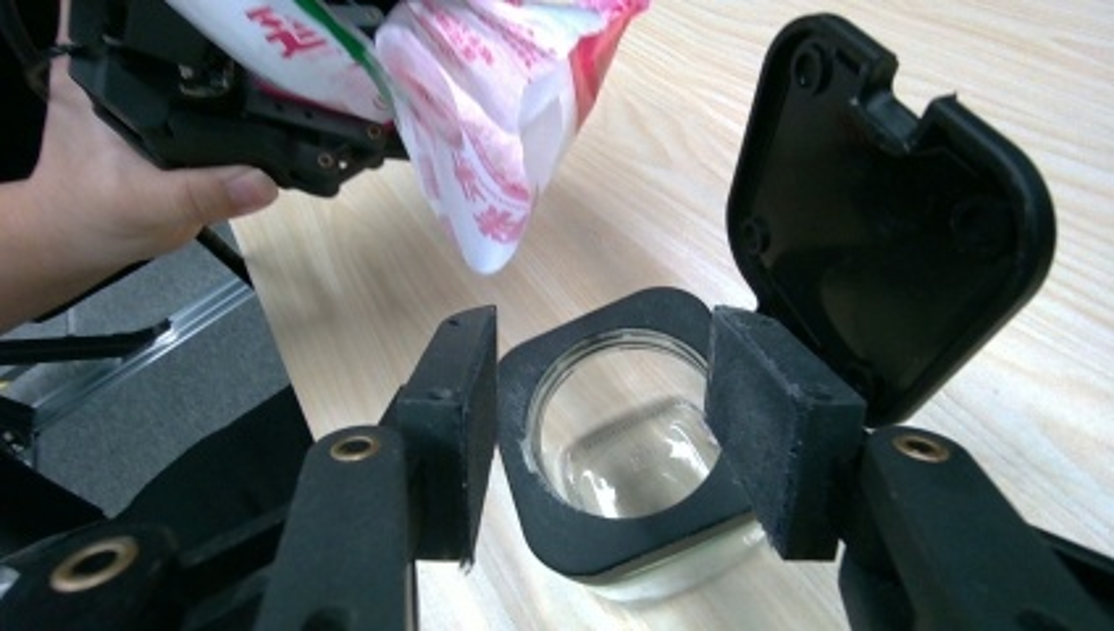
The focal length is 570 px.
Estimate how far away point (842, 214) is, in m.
0.12
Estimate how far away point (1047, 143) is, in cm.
26.5
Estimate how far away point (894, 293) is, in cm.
11.3
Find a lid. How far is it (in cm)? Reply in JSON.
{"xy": [891, 222], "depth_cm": 10.8}
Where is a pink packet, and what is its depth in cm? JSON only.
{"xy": [497, 64], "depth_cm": 16.3}
